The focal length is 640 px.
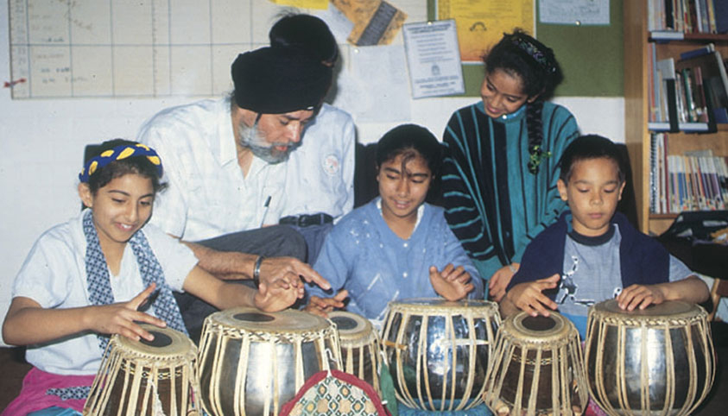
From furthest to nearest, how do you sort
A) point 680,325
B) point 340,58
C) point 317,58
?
point 340,58
point 317,58
point 680,325

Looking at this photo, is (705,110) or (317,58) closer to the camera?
(317,58)

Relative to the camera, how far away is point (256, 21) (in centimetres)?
318

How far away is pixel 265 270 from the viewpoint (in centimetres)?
212

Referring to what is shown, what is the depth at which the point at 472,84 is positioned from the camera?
11.0 feet

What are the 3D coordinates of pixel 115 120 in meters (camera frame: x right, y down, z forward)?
(-1.23, -0.43, 3.16)

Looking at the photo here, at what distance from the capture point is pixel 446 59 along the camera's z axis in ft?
10.9

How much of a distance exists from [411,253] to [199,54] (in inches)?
60.9

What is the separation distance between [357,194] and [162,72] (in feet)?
3.81

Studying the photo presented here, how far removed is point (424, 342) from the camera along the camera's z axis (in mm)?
1876

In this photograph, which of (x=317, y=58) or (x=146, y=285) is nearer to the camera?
(x=146, y=285)

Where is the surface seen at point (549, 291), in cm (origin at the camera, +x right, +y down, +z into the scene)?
(66, 29, 226)

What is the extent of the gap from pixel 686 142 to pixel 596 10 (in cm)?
91

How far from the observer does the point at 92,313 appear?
167cm

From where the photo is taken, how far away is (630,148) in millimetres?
3426

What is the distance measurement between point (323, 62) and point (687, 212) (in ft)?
6.55

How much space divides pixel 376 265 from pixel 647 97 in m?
1.80

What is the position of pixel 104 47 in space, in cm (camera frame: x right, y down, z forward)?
(-127, -79, 312)

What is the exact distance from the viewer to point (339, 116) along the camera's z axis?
9.62 feet

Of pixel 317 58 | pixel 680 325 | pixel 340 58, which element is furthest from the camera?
pixel 340 58

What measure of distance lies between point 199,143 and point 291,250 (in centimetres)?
57

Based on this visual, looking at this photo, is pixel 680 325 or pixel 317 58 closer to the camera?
pixel 680 325

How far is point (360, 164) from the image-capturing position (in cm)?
298
